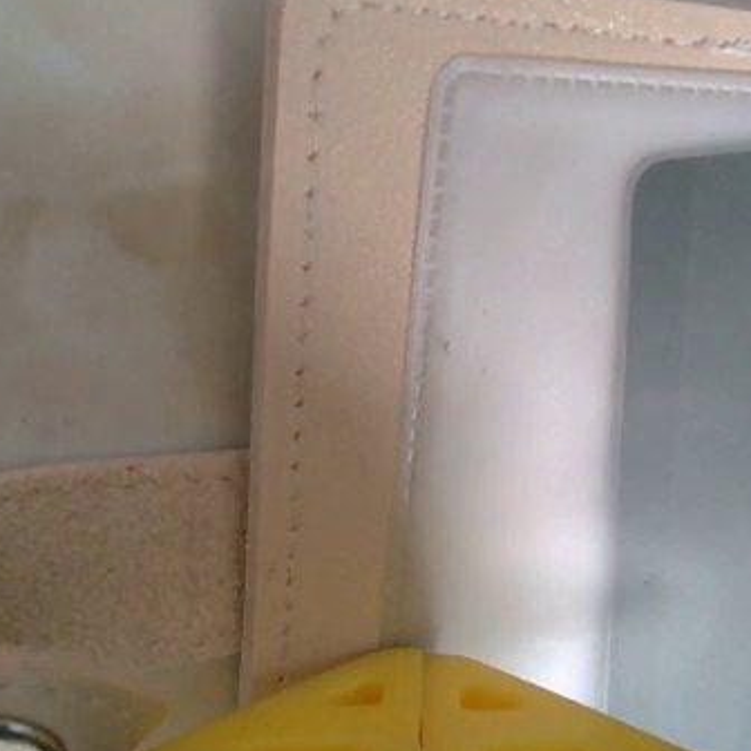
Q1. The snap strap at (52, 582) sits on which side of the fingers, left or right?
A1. left

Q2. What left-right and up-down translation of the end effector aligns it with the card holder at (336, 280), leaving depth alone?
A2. 0.007 metres to the left, then 0.047 metres up

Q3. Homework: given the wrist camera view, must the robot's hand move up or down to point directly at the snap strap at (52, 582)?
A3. up

